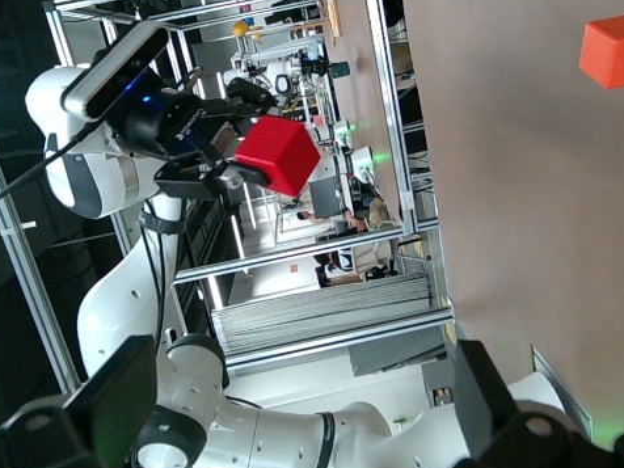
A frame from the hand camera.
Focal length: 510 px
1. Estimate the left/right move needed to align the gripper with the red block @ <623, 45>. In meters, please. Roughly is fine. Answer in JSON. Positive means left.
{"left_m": -0.26}
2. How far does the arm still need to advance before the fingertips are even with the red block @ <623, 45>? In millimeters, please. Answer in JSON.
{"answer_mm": 296}
